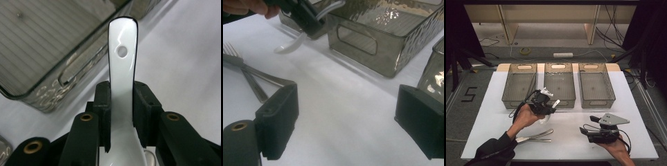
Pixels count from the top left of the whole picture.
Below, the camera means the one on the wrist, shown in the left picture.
Work out how far the white spoon located at column 121, row 79 is from the camera's viewpoint. (in centimetres) Leave out the unit.
8
How far would I have to move to get from the spot at column 21, row 132 to the spot at column 28, row 124 in a straight line (centimetres)? Leave out the unit.
1
The spot at column 130, row 23 closer than 14 centimetres to the lens? Reply YES or NO.
YES.
Let me know the depth of the spot at column 28, row 124. (in centimetres) Leave out the unit.
16
